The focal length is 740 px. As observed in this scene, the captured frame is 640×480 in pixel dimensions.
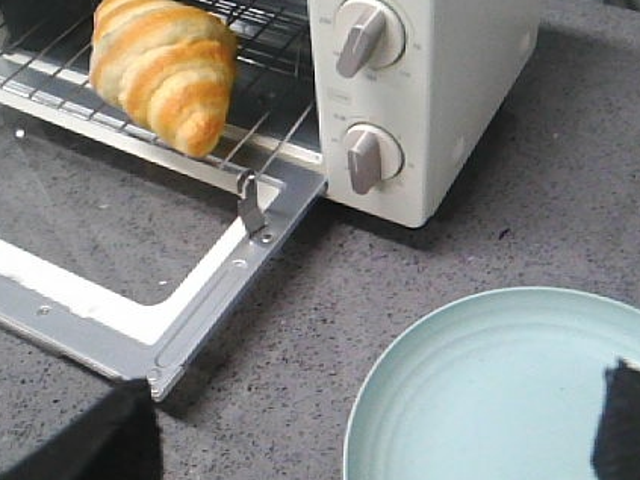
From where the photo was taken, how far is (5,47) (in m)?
0.543

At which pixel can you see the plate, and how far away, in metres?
[501, 455], 0.354 metres

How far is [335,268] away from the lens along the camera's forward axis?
44.7 cm

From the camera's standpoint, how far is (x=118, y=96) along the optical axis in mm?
417

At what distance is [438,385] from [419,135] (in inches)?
5.08

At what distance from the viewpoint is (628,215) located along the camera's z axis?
459 mm

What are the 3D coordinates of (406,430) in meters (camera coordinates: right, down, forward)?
(0.043, 0.094, 0.365)

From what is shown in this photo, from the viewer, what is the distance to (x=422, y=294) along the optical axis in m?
0.429

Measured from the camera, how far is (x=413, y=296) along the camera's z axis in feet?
1.406

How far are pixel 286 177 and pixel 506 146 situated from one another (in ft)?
0.551

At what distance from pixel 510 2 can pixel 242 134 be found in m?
0.180

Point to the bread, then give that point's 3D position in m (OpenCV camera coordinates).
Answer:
(165, 64), at (-0.082, -0.093, 0.403)

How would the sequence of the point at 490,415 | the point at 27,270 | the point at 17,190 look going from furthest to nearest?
the point at 17,190, the point at 27,270, the point at 490,415

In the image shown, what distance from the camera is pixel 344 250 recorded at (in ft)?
1.494

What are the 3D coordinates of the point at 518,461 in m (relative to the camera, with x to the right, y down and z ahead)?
(0.095, 0.106, 0.352)

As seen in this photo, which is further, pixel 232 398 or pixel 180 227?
pixel 180 227

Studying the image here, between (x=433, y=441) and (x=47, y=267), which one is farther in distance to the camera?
(x=47, y=267)

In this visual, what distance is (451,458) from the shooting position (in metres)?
0.356
